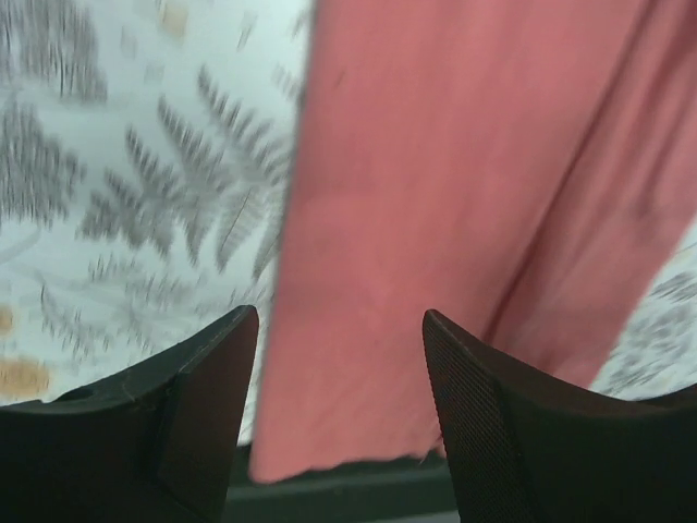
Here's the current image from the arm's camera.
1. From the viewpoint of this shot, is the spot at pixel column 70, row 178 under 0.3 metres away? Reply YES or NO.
YES
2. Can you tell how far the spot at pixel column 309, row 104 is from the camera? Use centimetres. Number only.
17.6
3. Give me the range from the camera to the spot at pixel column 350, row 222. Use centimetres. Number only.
21.1
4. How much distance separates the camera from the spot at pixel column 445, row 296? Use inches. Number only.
10.0
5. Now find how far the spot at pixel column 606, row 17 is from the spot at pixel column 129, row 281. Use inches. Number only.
9.7
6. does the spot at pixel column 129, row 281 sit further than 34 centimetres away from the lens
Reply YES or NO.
NO
